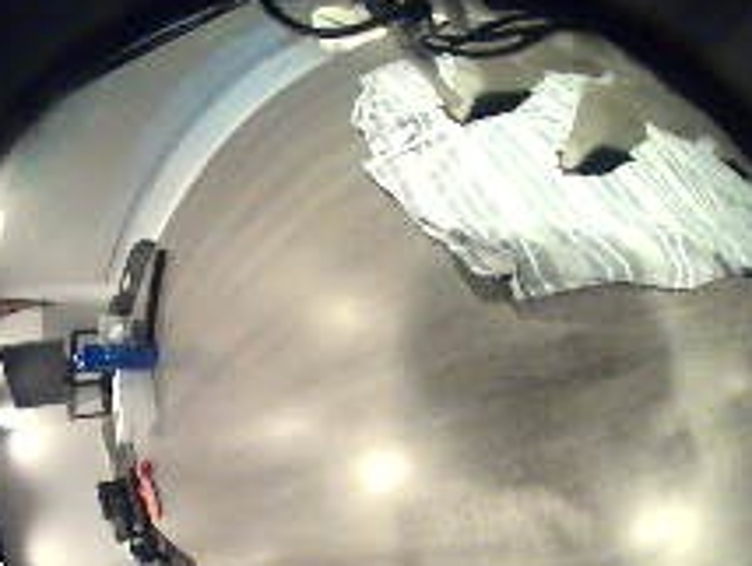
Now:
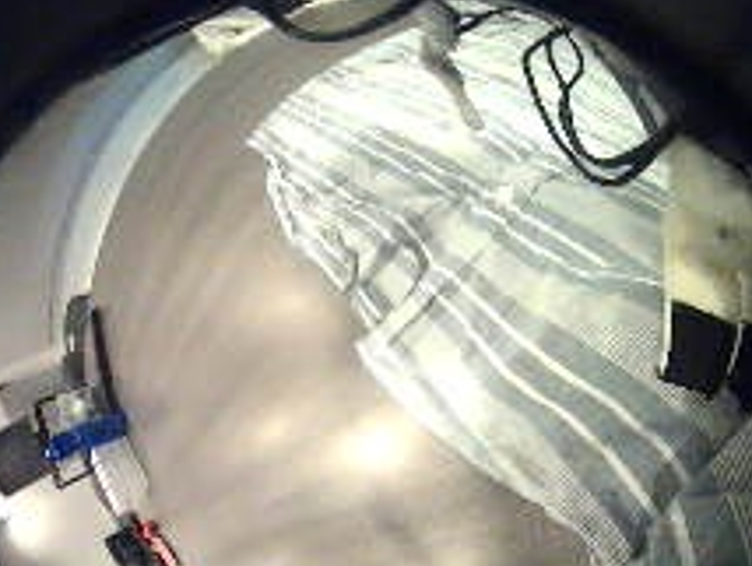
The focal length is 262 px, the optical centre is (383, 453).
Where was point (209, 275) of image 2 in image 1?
[277, 234]
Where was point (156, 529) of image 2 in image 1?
[149, 470]
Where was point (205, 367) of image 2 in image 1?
[249, 310]
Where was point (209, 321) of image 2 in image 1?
[265, 271]
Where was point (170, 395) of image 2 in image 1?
[208, 334]
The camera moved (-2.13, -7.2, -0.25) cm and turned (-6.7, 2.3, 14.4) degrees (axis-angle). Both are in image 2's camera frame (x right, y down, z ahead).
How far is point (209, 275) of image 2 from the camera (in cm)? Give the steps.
Same point in image 1: (277, 234)
Lens distortion: too large to triangulate
Depth by eye ≈ 23.6 cm
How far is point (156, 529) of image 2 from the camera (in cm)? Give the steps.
Same point in image 1: (149, 470)
Lens distortion: too large to triangulate
Depth by eye ≈ 67.8 cm
